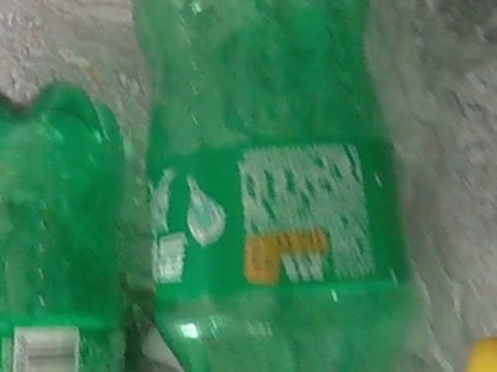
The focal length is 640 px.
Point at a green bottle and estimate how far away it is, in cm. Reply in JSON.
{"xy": [286, 302], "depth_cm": 12.8}
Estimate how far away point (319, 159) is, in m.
0.134
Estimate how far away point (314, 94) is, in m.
0.141
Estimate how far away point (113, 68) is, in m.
0.225
